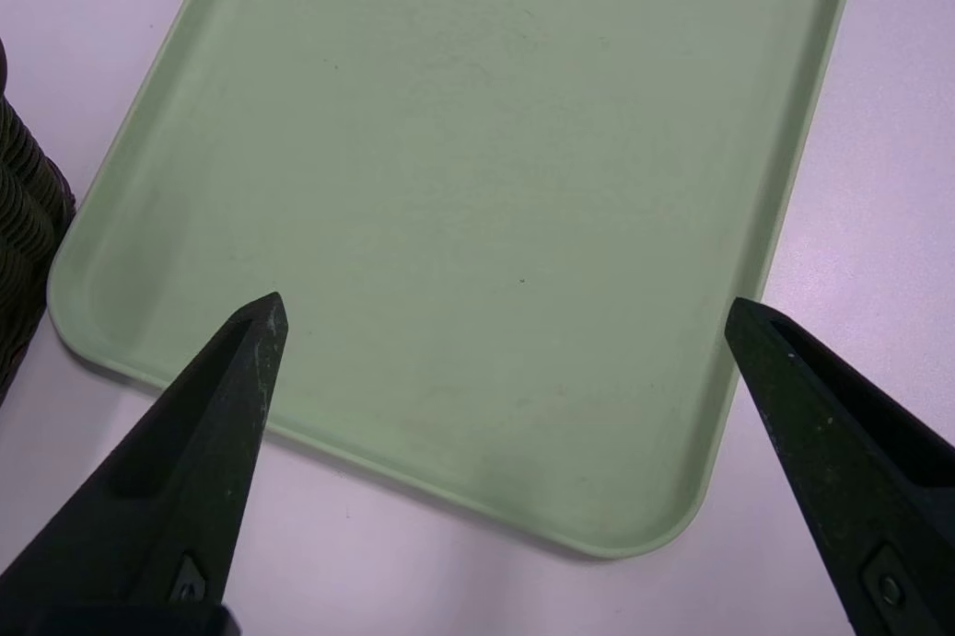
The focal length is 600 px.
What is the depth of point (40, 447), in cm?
24.1
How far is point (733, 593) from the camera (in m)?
0.21
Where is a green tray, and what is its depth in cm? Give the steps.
Pixel: (473, 183)
Opposite edges: (130, 110), (763, 291)
Apparent span = sqrt((763 - 130)^2 + (291 - 110)^2) = 658 px
True span: about 27.4 cm
Depth = focal length * true span / apparent span = 600 * 27.4 / 658 = 25.0 cm
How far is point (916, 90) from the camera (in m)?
0.24
